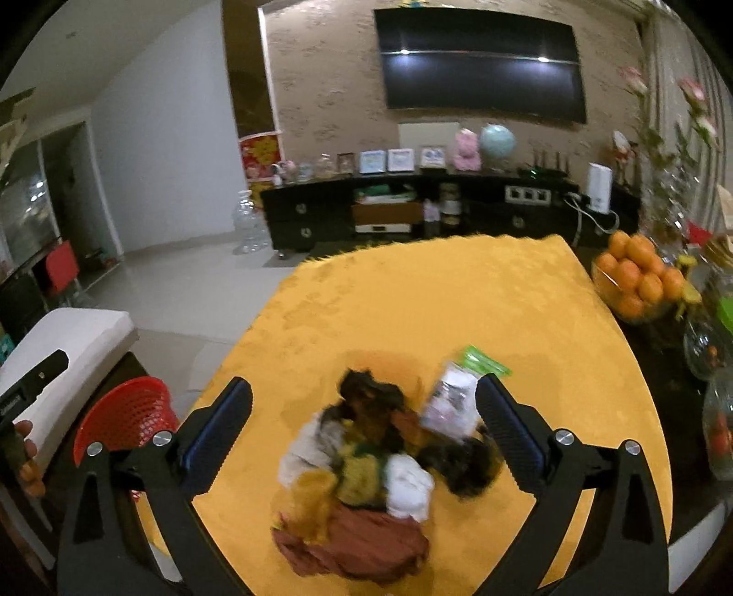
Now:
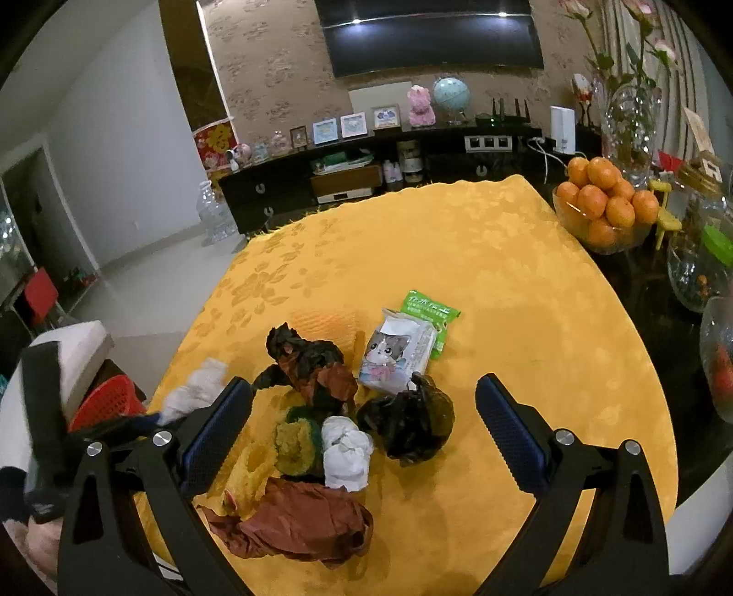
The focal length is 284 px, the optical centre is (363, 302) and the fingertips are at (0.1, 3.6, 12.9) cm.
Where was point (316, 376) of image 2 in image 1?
[390, 418]
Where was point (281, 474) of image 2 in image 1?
[343, 502]
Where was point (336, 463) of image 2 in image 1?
[399, 496]
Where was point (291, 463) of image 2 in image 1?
[355, 493]
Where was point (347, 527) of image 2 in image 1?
[414, 551]
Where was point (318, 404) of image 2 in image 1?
[386, 442]
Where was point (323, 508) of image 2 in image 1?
[390, 535]
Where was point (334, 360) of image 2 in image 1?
[402, 403]
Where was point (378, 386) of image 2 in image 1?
[439, 430]
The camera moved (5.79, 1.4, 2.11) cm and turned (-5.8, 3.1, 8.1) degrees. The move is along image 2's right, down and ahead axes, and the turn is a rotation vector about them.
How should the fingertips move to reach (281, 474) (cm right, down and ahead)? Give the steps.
Match in image 1: (343, 502)
Lens distortion: too large to triangulate
Depth by eye ≈ 18.4 cm
Right of the camera ≈ -6.4 cm
Down from the camera ≈ 13.4 cm
Offset = (right, down, depth) - fingertips = (-6.4, 13.4, 18.4) - (0.1, 3.6, 12.9) = (-6.5, 9.8, 5.5) cm
Would the fingertips close on that exact spot? no
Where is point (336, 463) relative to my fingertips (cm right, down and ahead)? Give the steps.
Match in image 1: (399, 496)
Lens distortion: too large to triangulate
Depth by eye ≈ 17.9 cm
Right of the camera ≈ -1.9 cm
Down from the camera ≈ 11.5 cm
Offset = (right, down, depth) - fingertips = (-1.9, 11.5, 17.9) - (0.1, 3.6, 12.9) = (-2.0, 7.9, 5.0) cm
Would the fingertips close on that exact spot? no
